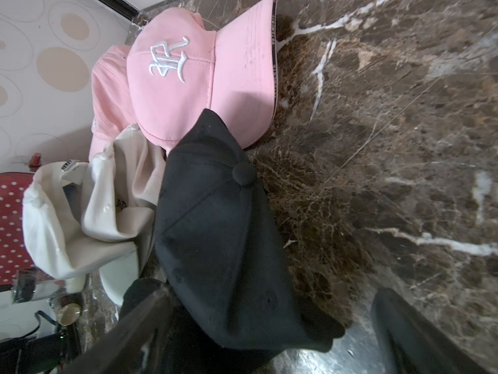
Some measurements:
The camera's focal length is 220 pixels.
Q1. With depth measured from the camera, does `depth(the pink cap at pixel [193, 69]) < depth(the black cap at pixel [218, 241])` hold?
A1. No

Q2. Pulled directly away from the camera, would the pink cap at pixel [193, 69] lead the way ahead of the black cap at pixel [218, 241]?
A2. Yes

